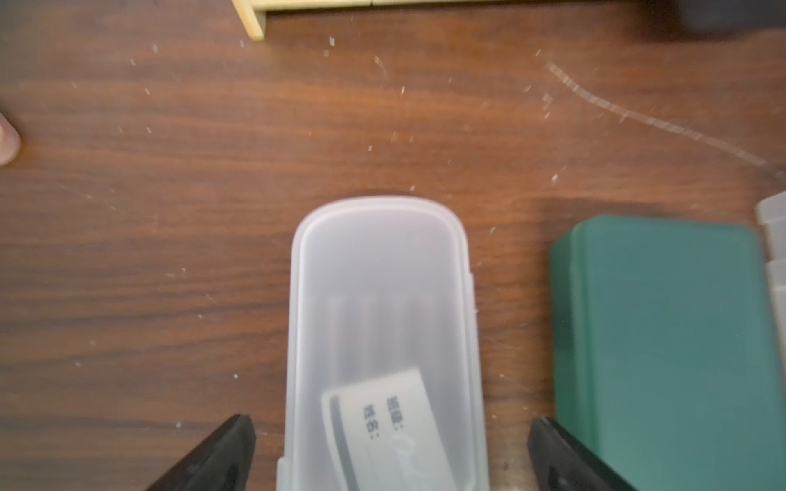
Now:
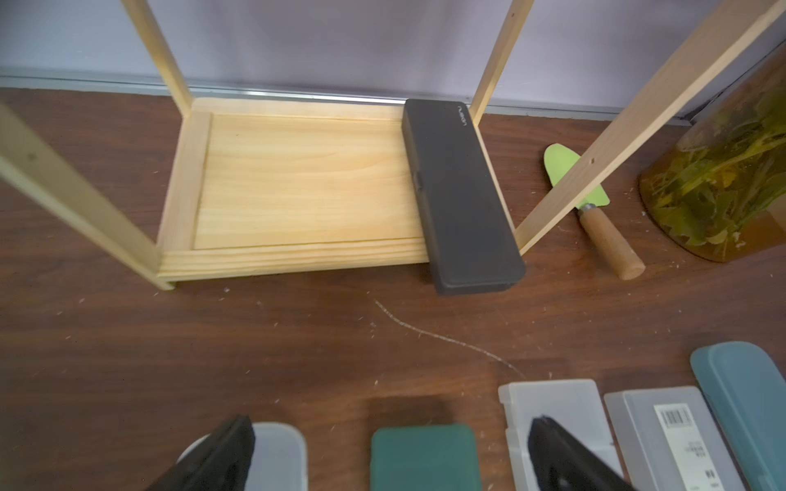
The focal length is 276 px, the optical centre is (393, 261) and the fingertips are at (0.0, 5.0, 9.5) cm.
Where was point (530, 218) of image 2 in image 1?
out of view
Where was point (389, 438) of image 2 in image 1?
[608, 228]
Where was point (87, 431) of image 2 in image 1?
[184, 199]
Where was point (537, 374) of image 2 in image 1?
out of view
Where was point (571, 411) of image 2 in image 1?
out of view
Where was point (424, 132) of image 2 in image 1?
out of view
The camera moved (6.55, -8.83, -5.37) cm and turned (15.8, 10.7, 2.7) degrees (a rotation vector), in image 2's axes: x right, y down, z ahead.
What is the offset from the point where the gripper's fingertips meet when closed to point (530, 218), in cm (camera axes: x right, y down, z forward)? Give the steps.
Same point in image 1: out of view, so can't triangulate
Estimated depth ≈ 24.7 cm
Right of the camera ≈ 12.3 cm
Down from the camera ≈ -3.7 cm
Offset = (right, down, depth) - fingertips = (12.3, -3.7, 24.7) - (0.0, 5.0, 9.5) = (12.3, -8.7, 15.2) cm
Would closing now pinch that exact spot? no
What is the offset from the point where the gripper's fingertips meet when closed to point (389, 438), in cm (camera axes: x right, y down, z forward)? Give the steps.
Same point in image 1: (608, 228)
Lens distortion: small
Without the rotation = (608, 228) rotated by (-15.8, -10.7, -2.7) degrees = (535, 296)
Shift in x = 535 - 389 = 146 px
Pixels from centre = 535 - 393 = 142 px
Depth = (focal length × move right - pixels from centre × move ahead) / shift = (276 × 6.55 - 142 × (-5.37)) / 146 = (1807.8 - (-762.54)) / 146 = 2570.34 / 146 = 17.6 cm
Right of the camera ≈ -0.3 cm
Down from the camera ≈ 10.5 cm
Offset = (right, down, depth) - fingertips = (-0.3, 10.5, 17.6) - (0.0, 5.0, 9.5) = (-0.3, 5.5, 8.1) cm
Would closing now pinch that exact spot? no
